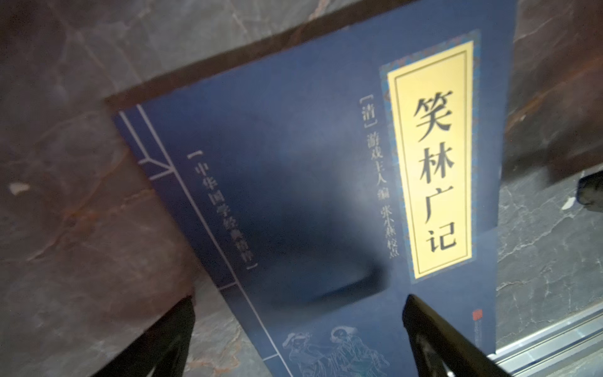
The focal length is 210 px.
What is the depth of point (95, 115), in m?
0.07
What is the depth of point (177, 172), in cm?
7.1
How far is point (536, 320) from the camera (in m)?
0.17
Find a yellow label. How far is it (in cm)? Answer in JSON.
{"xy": [432, 84], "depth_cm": 7.5}
